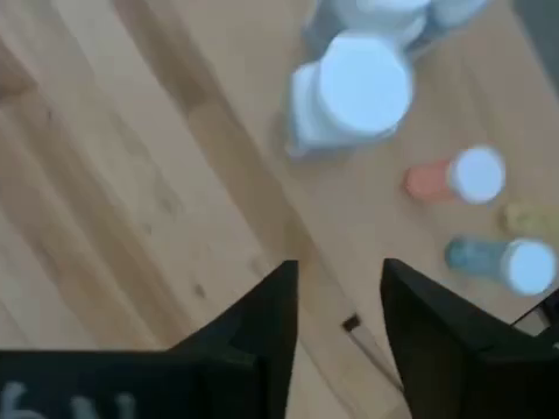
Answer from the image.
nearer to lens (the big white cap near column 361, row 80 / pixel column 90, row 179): big white cap near column 361, row 80
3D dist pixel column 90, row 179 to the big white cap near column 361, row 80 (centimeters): 29.4
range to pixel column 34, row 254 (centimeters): 34.9
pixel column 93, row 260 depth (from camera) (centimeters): 35.5
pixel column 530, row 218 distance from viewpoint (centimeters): 23.0
